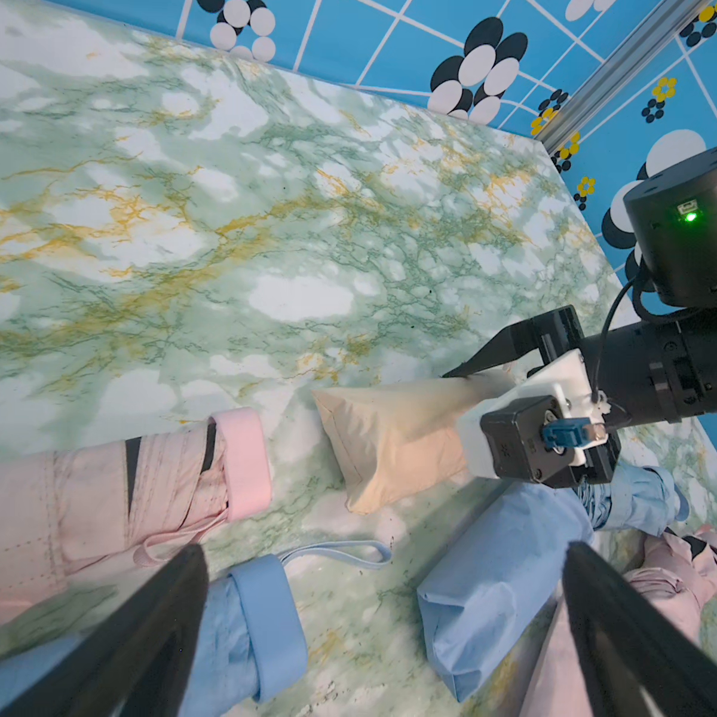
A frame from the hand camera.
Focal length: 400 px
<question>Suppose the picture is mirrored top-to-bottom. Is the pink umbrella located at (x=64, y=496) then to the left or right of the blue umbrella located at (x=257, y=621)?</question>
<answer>left</answer>
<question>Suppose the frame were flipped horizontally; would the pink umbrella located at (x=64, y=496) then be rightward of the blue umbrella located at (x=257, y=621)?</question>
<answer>yes</answer>
